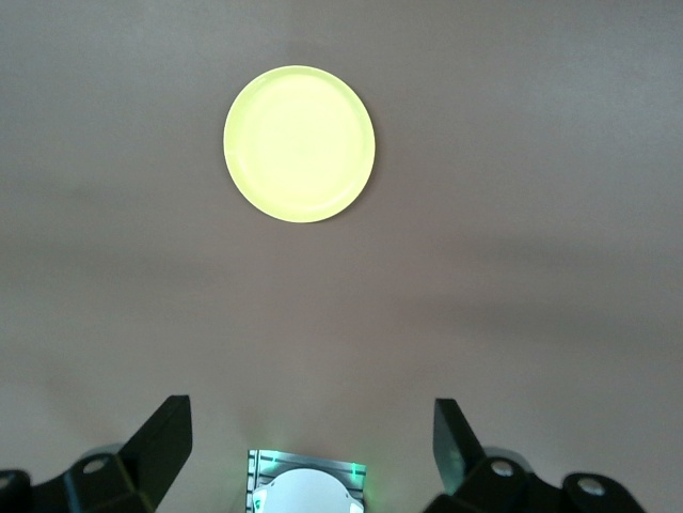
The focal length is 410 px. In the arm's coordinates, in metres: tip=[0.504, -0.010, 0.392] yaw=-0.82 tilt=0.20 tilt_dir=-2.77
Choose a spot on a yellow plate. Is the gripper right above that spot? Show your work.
Yellow plate: at (297, 136)
Spot straight below the gripper: (354, 215)
Gap right in the image ≈ -0.070 m
Gap up in the image ≈ 0.099 m
Image right, in the arm's axes = (cos(yaw), sin(yaw)) = (cos(-0.82), sin(-0.82)) = (0.682, -0.731)
Image up, in the arm's axes = (-sin(yaw), cos(yaw)) = (0.731, 0.682)
Move = gap right · image right + gap up · image up = -0.070 · (0.682, -0.731) + 0.099 · (0.731, 0.682) = (0.025, 0.119) m
New position = tip + move = (0.504, -0.010) + (0.025, 0.119) = (0.529, 0.109) m
Length of the move = √(0.025² + 0.119²) = 0.122 m
Lined up (within 0.02 m)? 0.122 ≥ 0.02, so no
